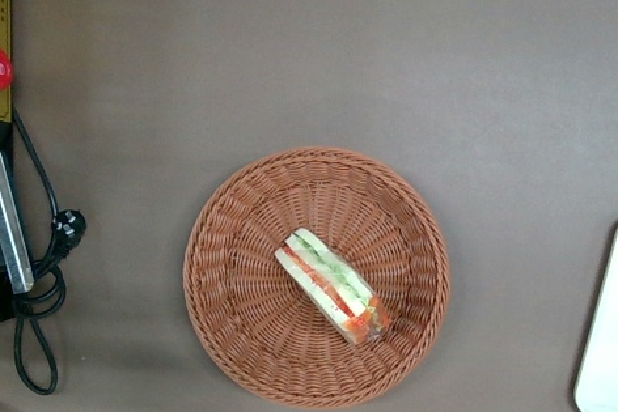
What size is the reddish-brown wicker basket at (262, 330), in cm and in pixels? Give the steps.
Real size ≈ 29.2 cm
Opposite edges: (183, 277), (449, 277)
Size in the image = 449 − 183 = 266 px
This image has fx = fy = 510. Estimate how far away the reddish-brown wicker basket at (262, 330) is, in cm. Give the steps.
Depth = focal length × real size ÷ size in the image = 510 × 29.2 ÷ 266 = 56.0 cm
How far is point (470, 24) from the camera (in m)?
0.578
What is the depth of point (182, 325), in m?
0.621
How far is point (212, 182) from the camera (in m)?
0.599
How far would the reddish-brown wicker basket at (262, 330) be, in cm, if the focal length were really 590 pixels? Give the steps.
Depth = focal length × real size ÷ size in the image = 590 × 29.2 ÷ 266 = 64.8 cm
